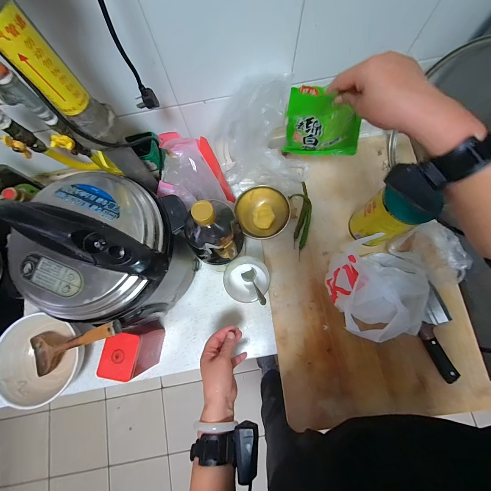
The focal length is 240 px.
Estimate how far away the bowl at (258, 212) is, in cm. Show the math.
Edges: (234, 212), (290, 212)
Actual size ≈ 14.0 cm
Size in the image = 290 - 234 = 56 px
Depth = focal length · actual size / size in the image = 240 · 14.0 / 56 = 60.0 cm
